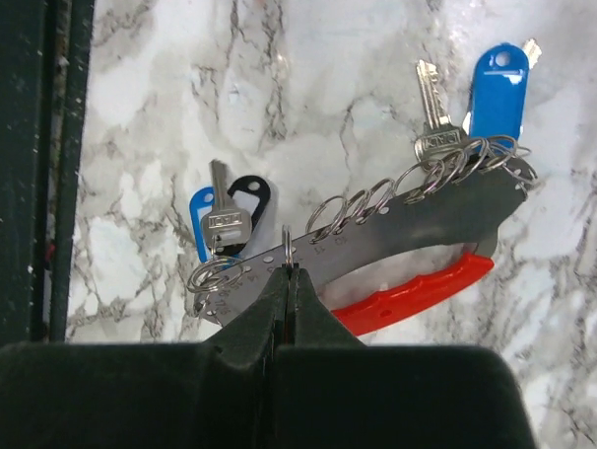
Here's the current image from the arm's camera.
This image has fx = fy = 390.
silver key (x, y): (433,114)
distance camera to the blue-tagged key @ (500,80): 16.8 cm.
